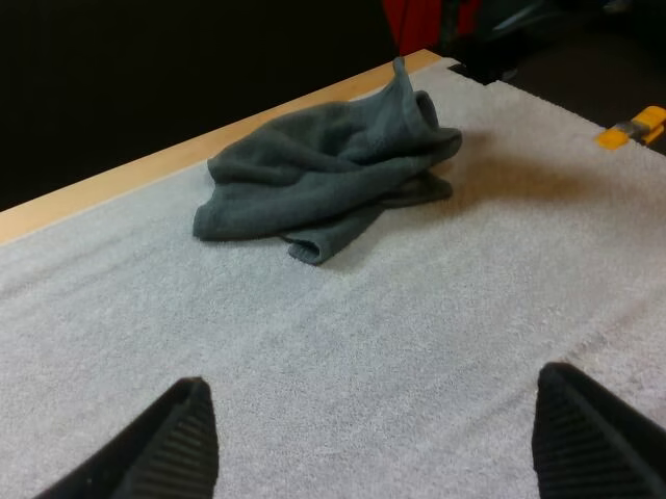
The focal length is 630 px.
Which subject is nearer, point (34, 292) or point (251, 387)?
point (251, 387)

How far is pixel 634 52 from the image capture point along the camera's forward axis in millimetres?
887

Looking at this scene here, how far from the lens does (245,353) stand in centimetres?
51.0

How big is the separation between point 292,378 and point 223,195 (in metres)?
0.239

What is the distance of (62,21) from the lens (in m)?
0.870

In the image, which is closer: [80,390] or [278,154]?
[80,390]

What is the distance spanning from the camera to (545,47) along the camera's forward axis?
90.7 cm

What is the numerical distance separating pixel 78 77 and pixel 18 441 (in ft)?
1.857

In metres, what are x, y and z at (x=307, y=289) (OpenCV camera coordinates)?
(-0.035, 0.025, 0.561)

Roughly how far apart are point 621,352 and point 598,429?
1.491 ft

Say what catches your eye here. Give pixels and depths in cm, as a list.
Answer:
- towel (333, 172): 66.0 cm
- yellow clamp (632, 127): 73.0 cm

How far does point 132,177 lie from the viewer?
698mm

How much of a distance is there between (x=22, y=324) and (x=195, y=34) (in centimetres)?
53.0

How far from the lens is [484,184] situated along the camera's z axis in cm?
66.7

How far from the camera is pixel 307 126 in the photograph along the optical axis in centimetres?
66.3

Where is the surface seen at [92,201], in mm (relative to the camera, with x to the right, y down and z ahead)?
(-266, -63, 667)

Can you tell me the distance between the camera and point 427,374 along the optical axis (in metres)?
0.488

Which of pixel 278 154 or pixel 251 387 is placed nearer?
pixel 251 387
